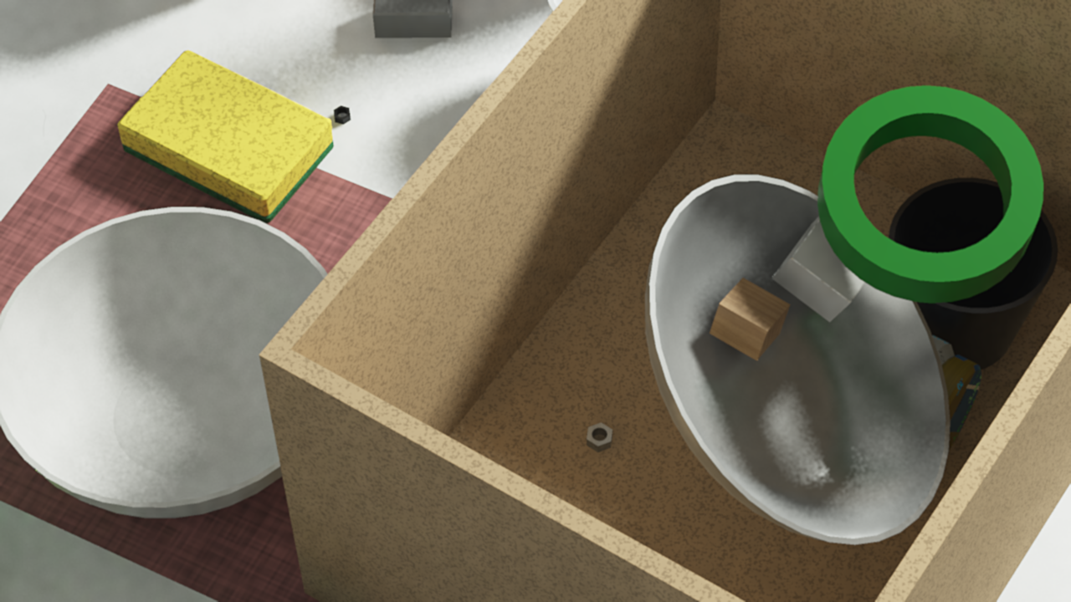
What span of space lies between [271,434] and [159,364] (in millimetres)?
80

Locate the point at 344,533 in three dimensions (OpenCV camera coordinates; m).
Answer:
(-0.092, 0.112, 1.254)

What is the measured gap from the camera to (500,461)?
1.38 m

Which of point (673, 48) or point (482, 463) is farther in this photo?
point (673, 48)

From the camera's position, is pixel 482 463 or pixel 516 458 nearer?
pixel 482 463

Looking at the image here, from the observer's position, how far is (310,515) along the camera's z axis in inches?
49.66

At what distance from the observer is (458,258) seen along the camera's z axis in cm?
128.5

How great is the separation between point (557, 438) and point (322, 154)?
0.767 ft

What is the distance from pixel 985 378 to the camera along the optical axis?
1.40m

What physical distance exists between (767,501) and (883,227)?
274 mm

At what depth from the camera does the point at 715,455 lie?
48.82 inches

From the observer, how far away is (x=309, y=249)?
4.810 feet

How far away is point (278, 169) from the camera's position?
146.8cm

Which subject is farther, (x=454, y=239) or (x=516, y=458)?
(x=516, y=458)

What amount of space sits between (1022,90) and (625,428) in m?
0.27

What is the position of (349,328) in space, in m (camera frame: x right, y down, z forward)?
(-0.086, 0.013, 1.208)

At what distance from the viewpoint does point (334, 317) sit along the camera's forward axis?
1188 millimetres
